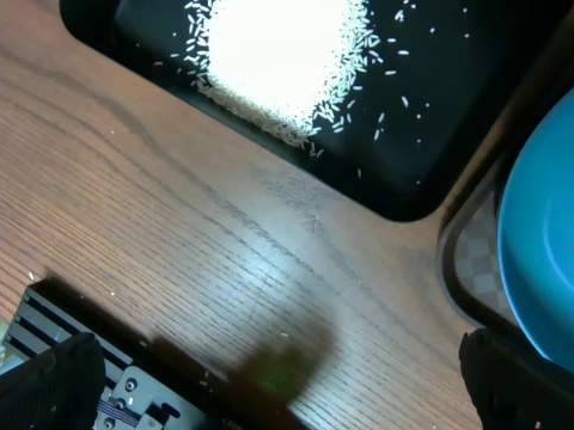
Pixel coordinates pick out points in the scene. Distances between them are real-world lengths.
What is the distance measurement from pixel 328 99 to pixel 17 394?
0.232 m

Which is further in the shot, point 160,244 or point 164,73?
point 160,244

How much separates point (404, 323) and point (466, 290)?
0.047 m

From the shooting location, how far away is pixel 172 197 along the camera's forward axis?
291 mm

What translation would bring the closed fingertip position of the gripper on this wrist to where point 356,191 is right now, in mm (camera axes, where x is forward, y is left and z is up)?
(167, -50, 50)

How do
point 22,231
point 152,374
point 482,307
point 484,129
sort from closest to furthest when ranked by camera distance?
1. point 484,129
2. point 482,307
3. point 152,374
4. point 22,231

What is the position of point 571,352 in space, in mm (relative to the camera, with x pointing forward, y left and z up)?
(238, -174, -85)

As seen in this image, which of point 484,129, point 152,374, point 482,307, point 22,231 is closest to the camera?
point 484,129

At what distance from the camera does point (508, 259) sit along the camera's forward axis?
239mm

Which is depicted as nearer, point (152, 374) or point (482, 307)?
point (482, 307)

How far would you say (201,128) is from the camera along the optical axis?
0.920ft

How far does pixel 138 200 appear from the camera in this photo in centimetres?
29.6

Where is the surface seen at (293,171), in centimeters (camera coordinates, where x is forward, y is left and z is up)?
(27.2, -0.4, 3.0)

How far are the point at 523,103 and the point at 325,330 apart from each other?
0.198m

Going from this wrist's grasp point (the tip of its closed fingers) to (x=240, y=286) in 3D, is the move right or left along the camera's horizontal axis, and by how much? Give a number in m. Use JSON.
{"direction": "left", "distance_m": 0.032}

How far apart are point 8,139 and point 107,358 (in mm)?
194

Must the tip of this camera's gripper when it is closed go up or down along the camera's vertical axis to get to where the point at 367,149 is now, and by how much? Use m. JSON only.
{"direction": "up", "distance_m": 0.077}

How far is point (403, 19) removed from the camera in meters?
0.246

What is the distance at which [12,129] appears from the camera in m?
0.307

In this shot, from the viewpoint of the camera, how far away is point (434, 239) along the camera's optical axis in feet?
0.858

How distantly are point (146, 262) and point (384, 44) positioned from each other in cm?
23.2

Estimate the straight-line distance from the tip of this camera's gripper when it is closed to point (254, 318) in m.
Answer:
0.202

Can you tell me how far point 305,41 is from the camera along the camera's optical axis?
25.7 cm

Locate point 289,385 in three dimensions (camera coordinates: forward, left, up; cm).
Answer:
(29.2, -0.2, -12.9)

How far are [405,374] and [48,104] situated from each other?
338mm

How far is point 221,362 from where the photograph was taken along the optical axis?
29.9cm

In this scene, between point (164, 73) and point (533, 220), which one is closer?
point (533, 220)
